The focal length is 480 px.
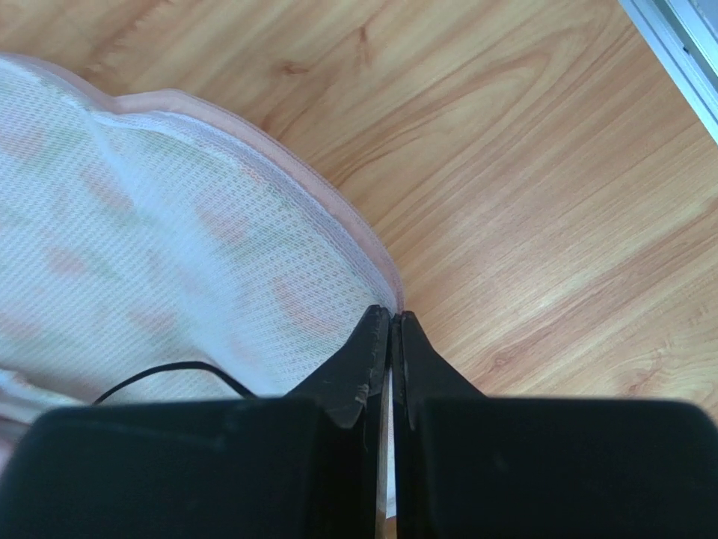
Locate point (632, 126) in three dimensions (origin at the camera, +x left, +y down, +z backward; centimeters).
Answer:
(-13.3, -6.9, -22.3)

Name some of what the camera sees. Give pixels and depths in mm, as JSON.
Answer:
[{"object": "laundry bag", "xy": [124, 236], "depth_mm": 243}]

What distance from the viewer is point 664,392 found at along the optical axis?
24.1cm

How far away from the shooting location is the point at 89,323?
0.260 meters

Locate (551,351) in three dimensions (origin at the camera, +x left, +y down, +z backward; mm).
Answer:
(-101, 43, -246)

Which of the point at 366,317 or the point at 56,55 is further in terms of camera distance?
the point at 56,55

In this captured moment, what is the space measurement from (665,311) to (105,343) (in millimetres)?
292

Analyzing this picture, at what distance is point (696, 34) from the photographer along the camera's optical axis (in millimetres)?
213

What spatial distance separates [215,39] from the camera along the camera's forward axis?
0.243m

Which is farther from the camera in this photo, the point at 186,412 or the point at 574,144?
the point at 574,144

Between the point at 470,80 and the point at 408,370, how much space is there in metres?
0.181

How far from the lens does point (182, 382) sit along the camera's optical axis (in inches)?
10.40

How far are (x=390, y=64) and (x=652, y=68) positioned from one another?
126 mm

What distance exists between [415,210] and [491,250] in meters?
0.044

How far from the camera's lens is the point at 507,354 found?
249 millimetres

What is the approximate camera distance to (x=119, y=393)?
0.268 meters

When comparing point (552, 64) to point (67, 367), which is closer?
point (552, 64)

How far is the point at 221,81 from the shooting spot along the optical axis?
0.807 feet
